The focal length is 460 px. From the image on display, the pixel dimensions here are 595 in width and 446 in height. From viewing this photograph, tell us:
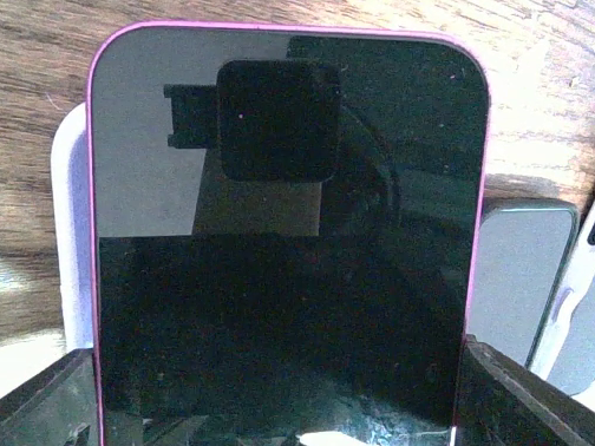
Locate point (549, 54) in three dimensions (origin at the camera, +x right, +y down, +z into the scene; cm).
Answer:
(9.1, -6.1, 16.7)

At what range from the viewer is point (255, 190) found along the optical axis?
0.08 metres

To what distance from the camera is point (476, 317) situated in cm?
17.9

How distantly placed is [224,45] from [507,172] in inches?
5.44

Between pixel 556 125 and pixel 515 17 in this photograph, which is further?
pixel 556 125

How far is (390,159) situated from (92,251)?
55mm

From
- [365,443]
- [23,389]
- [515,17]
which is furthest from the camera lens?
[515,17]

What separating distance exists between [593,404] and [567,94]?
0.788 ft

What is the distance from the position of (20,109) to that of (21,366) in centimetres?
5.9

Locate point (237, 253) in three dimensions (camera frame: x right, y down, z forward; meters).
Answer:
(-0.011, 0.005, 0.082)

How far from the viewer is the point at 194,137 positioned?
7.7 centimetres

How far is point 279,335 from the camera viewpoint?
0.09 meters

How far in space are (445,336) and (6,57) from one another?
3.86 inches

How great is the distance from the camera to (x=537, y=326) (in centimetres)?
21.3

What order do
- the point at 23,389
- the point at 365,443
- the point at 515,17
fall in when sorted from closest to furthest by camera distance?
the point at 23,389
the point at 365,443
the point at 515,17

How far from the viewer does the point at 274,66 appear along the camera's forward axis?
7.6cm

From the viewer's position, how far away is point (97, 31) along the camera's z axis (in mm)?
88

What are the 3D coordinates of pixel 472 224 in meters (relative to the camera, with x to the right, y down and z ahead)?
(0.032, 0.000, 0.086)

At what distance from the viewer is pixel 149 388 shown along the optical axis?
0.08 metres

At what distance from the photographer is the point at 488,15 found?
144 mm

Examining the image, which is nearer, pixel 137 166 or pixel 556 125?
pixel 137 166

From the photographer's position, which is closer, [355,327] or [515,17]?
[355,327]
